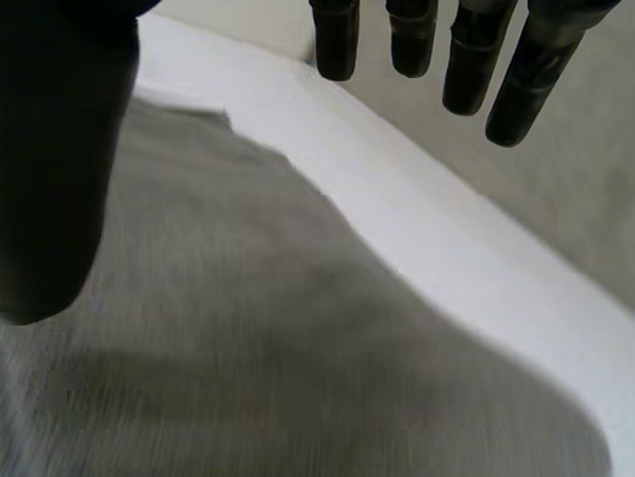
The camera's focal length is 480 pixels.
Which is further into the scene, point (139, 115) or point (581, 137)? Answer in a sentence. I think point (581, 137).
For this image, is point (508, 264) less than 30 centimeters away from the camera? No
Point (351, 95) and point (239, 142): distance? Answer in a sentence. My estimate is 42.1 centimeters.
Checking: how far is point (195, 95) from my camera right now? Answer in a sentence. I'd estimate 53.1 centimeters.
Check whether the distance from the camera to point (556, 380) exceeds 82 centimeters. No
which is deeper point (351, 95) or point (239, 142)
Answer in a sentence. That's point (351, 95).
Tell me the distance between point (195, 95) and point (139, 115). Tell me briefly. roughly 9.9 centimeters
